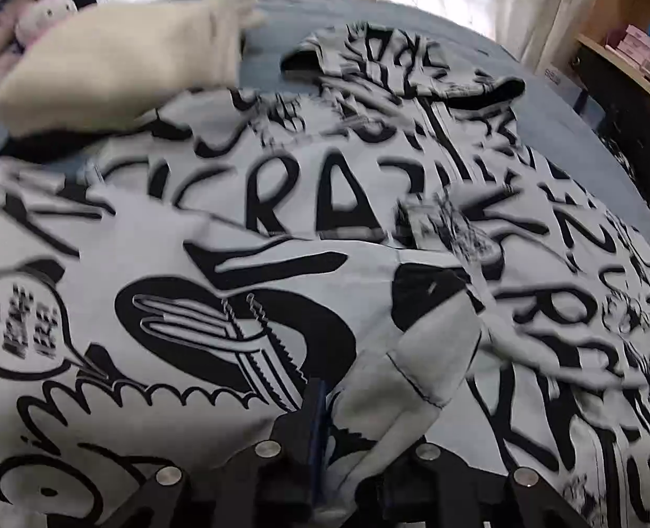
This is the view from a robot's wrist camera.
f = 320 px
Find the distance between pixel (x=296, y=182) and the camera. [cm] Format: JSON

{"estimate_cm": 22.7}

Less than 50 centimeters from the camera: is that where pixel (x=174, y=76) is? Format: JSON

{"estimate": true}

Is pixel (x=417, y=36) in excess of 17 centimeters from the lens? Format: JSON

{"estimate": true}

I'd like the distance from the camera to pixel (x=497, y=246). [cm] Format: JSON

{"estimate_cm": 21.9}

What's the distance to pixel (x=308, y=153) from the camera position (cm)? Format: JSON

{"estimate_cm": 24.7}

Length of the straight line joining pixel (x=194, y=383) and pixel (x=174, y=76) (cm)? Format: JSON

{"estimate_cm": 24.1}

